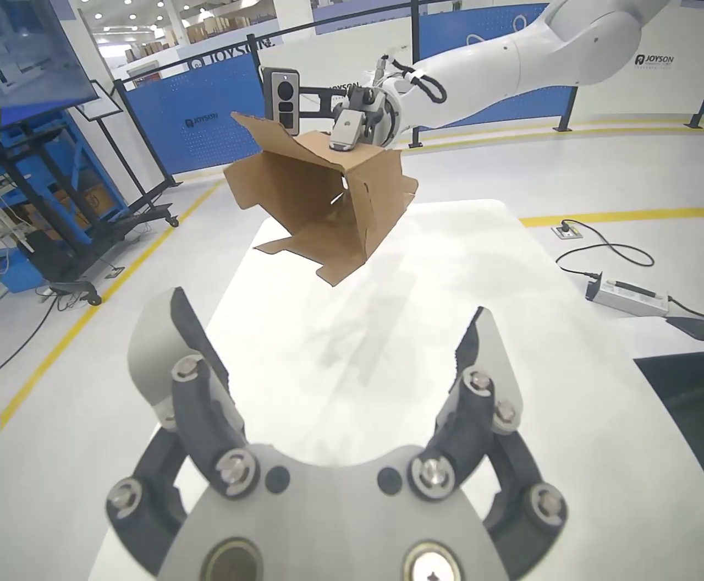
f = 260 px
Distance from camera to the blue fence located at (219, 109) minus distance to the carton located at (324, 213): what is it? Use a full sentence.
The front-to-back separation from the carton located at (324, 213) back to the blue fence located at (219, 109) is 236.7 cm.
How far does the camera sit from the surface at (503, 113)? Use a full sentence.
From where the picture was taken, the surface at (503, 113) is about 250.5 cm away.
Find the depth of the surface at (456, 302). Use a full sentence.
Looking through the camera, the surface at (456, 302) is about 40.4 cm away.
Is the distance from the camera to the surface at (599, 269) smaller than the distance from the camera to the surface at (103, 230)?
Yes
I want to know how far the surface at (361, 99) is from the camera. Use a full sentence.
The estimated depth of the surface at (361, 99) from the camera is 23.5 cm.
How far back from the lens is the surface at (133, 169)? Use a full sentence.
The surface at (133, 169) lies at roughly 274.1 cm from the camera.
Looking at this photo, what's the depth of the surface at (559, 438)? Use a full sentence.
From the lens, the surface at (559, 438) is about 25.1 cm away.
